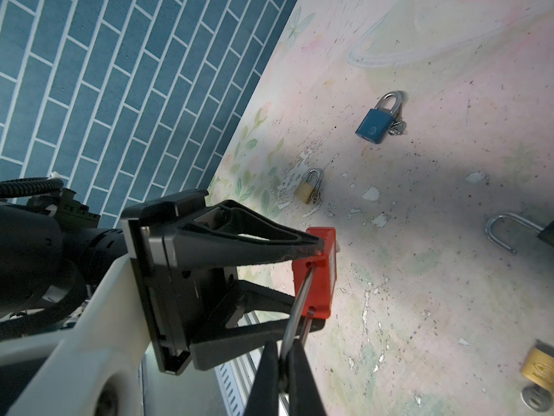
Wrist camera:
### Which image direction, right or left, takes a centred tool away from the blue padlock seen at x=374, y=125?
a) left b) right
a

### If I want a cropped picture showing the keyed brass padlock seen at x=547, y=371 without the small brass padlock seen at x=308, y=188, should I cut from the left or right side?
a) right b) left
b

### Stretching a string straight from the camera to each, which of the keyed brass padlock seen at x=547, y=371 or the blue padlock seen at x=374, y=125 needs more string?
a) the blue padlock b) the keyed brass padlock
a

### To check whether a tray fits between them, you run a ruler from the small brass padlock seen at x=308, y=188 toward the keyed brass padlock seen at x=547, y=371. Which way in the picture does it point, left or right?
a) left b) right
b

### To make 'the keyed brass padlock seen at x=547, y=371 is ___ the camera than the small brass padlock seen at x=308, y=188' false, which would you put in the blank, closer to or farther from?
a) farther from b) closer to
a

### If a level laser beam moves upward across the image from its bottom, which of the blue padlock seen at x=374, y=125 or the small brass padlock seen at x=308, y=188 does it cross first?
a) the small brass padlock b) the blue padlock
a

